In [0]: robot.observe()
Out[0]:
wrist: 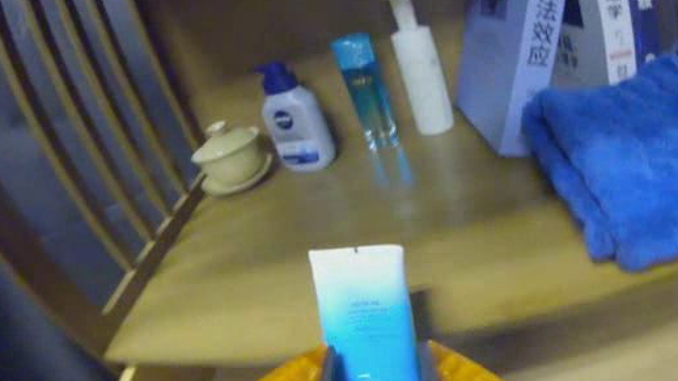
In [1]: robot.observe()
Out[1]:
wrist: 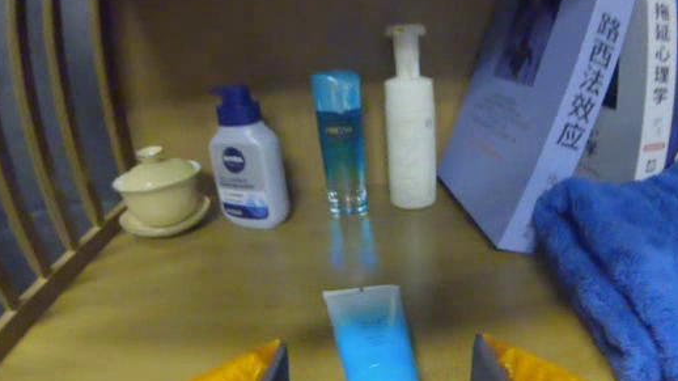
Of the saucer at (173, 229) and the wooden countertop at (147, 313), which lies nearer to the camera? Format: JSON {"answer": "wooden countertop"}
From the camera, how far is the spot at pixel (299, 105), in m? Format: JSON {"answer_m": 0.422}
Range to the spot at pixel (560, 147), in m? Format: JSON {"answer_m": 0.257}
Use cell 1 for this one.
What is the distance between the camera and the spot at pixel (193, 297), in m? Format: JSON {"answer_m": 0.282}
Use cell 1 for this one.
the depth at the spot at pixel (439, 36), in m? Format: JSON {"answer_m": 0.387}
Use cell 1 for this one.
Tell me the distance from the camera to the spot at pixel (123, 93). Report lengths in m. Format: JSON {"answer_m": 0.416}
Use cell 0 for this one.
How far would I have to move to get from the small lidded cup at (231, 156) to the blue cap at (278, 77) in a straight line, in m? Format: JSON {"answer_m": 0.111}
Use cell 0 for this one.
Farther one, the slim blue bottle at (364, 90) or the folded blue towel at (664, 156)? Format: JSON {"answer": "slim blue bottle"}
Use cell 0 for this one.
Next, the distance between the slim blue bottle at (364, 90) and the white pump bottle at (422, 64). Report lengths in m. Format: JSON {"answer_m": 0.068}
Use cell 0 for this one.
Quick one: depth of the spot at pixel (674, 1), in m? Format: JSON {"answer_m": 0.237}
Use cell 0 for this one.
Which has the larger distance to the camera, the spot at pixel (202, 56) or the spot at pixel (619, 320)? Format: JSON {"answer": "spot at pixel (202, 56)"}
